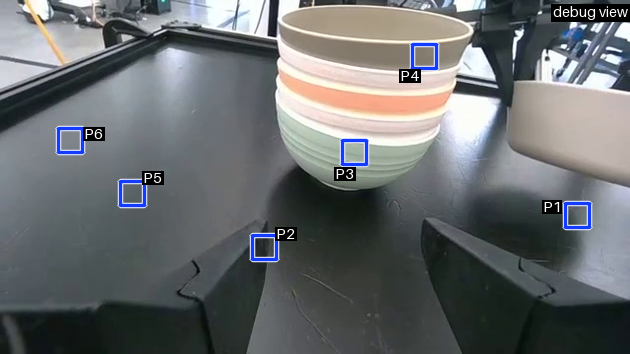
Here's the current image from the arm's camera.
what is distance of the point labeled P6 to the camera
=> about 309 millimetres
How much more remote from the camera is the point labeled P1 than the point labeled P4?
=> about 143 millimetres
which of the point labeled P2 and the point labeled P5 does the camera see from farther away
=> the point labeled P5
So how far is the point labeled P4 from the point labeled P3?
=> about 78 millimetres
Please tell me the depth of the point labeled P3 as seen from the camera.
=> about 234 millimetres
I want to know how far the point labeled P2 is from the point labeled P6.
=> about 315 millimetres
